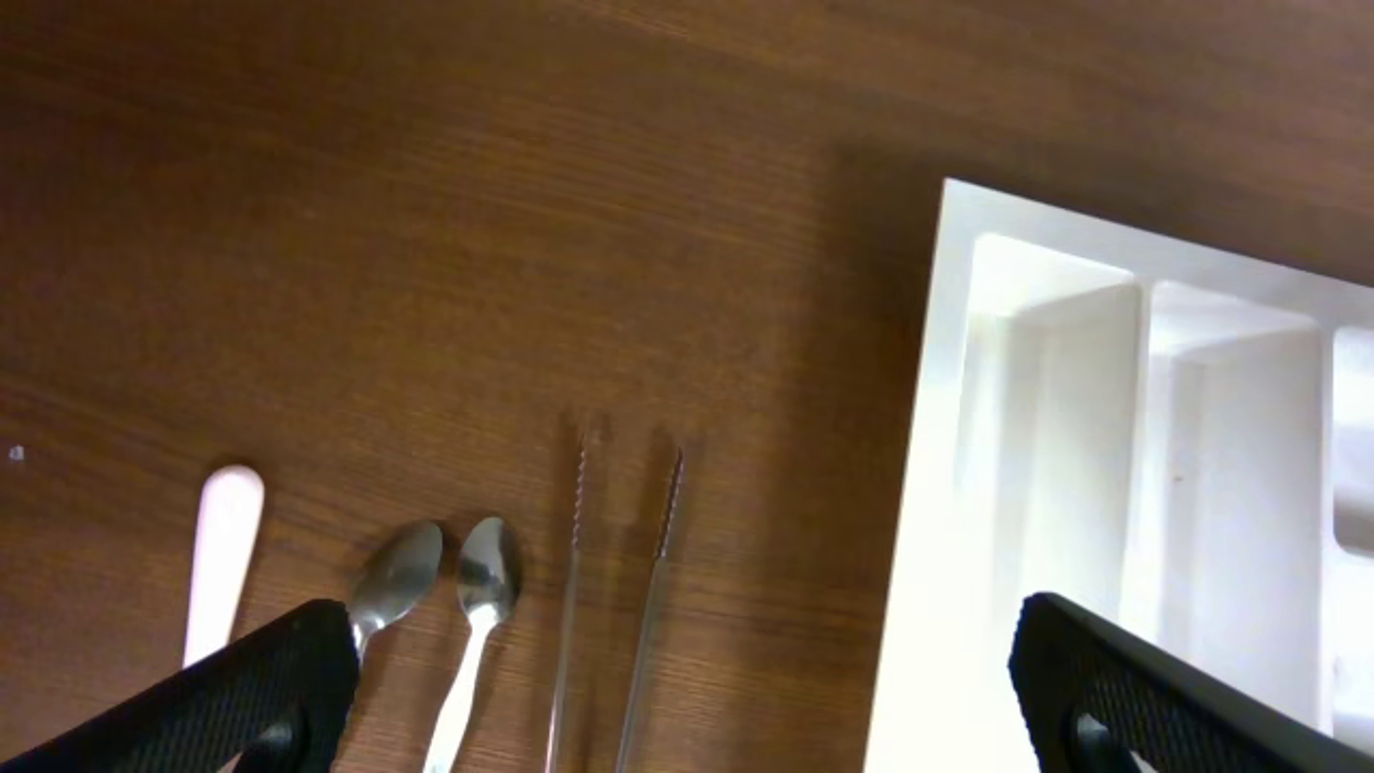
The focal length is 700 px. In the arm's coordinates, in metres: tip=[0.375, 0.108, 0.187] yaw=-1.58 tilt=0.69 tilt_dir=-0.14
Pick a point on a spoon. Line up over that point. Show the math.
Spoon: pixel (393, 587)
Where the gripper would land: (636, 575)
Offset right in the image ≈ -0.093 m
Offset up in the image ≈ -0.004 m
Image right, in the arm's axes = (cos(yaw), sin(yaw)) = (cos(-1.58), sin(-1.58)) = (-0.009, -1.000)
Image up, in the arm's axes = (-sin(yaw), cos(yaw)) = (1.000, -0.009)
Move = offset right × image right + offset up × image up = -0.093 × (-0.009, -1.000) + (-0.004) × (1.000, -0.009) = (-0.003, 0.093) m
New position = tip + move = (0.375, 0.108) + (-0.003, 0.093) = (0.372, 0.201) m
Length of the move = √((-0.003)² + 0.093²) = 0.093 m
Lined up before the move (within 0.02 m)? 0.093 ≥ 0.02, so no
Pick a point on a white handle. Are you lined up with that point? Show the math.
White handle: pixel (230, 494)
Where the gripper would land: (636, 575)
Offset right in the image ≈ -0.160 m
Offset up in the image ≈ 0.031 m
Image right, in the arm's axes = (cos(yaw), sin(yaw)) = (cos(-1.58), sin(-1.58)) = (-0.009, -1.000)
Image up, in the arm's axes = (-sin(yaw), cos(yaw)) = (1.000, -0.009)
Move = offset right × image right + offset up × image up = -0.160 × (-0.009, -1.000) + 0.031 × (1.000, -0.009) = (0.032, 0.160) m
New position = tip + move = (0.375, 0.108) + (0.032, 0.160) = (0.407, 0.268) m
Length of the move = √(0.032² + 0.160²) = 0.163 m
Lined up (within 0.02 m)? 0.163 ≥ 0.02, so no
